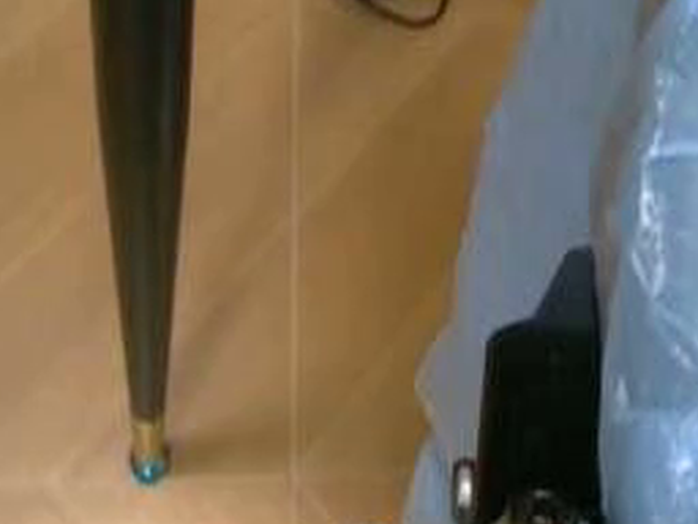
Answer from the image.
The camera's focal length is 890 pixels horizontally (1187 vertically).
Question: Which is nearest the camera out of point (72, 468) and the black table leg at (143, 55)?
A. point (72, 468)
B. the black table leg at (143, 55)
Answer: B

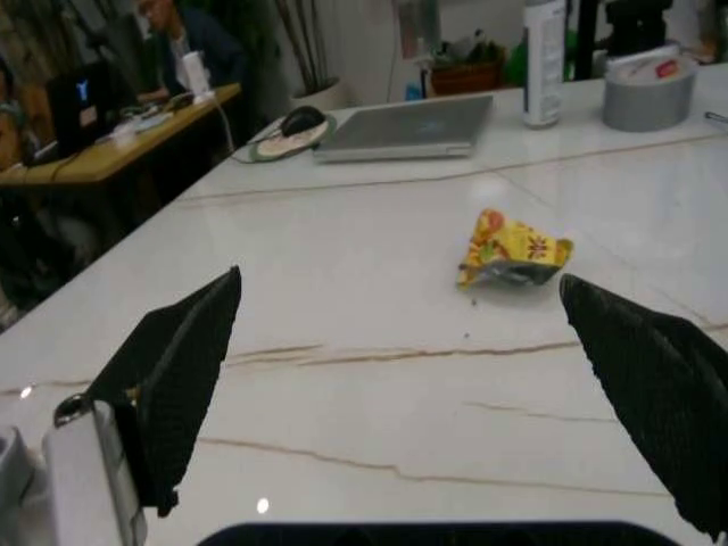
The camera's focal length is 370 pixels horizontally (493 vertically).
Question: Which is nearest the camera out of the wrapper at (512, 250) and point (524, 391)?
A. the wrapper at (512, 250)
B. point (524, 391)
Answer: B

